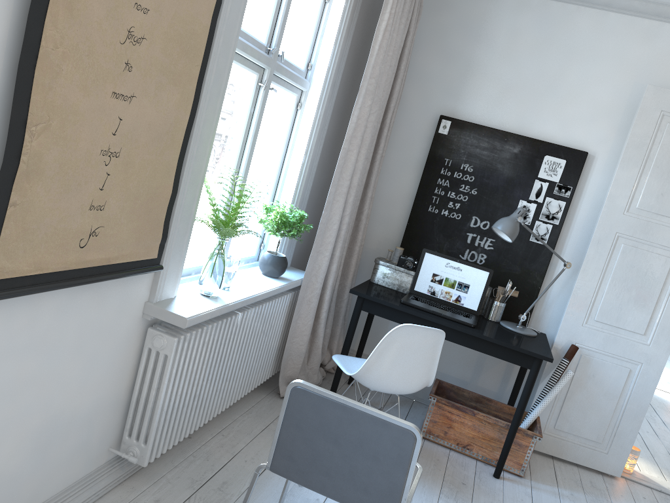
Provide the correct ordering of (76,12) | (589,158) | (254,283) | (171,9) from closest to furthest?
(76,12) < (171,9) < (254,283) < (589,158)

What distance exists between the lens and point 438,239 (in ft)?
12.8

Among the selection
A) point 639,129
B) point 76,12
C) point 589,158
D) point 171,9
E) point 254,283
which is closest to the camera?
point 76,12

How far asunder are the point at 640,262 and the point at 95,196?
3122mm

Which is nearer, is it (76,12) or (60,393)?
(76,12)

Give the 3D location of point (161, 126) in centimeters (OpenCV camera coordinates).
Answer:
(-55, -43, 184)

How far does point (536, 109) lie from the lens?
369 cm

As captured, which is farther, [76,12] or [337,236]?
[337,236]

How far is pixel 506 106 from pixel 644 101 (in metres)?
0.79

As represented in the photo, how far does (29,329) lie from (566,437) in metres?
3.26

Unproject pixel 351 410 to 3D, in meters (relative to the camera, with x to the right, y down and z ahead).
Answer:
(0.05, 0.43, 1.68)

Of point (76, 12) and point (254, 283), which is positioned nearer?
point (76, 12)

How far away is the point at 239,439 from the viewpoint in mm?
2879

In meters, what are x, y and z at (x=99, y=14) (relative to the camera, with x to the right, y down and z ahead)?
(-0.59, -0.62, 1.45)

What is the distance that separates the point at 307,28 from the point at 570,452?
3.02m

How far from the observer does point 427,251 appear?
3.59m

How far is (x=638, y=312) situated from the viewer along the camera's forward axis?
3.53 metres

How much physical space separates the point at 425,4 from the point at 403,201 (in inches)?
51.0

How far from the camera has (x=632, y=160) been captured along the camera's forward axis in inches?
134

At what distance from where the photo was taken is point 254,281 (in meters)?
2.91

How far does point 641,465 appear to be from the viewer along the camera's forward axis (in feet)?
13.3

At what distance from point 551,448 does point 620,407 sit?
1.63ft

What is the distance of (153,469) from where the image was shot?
244 centimetres
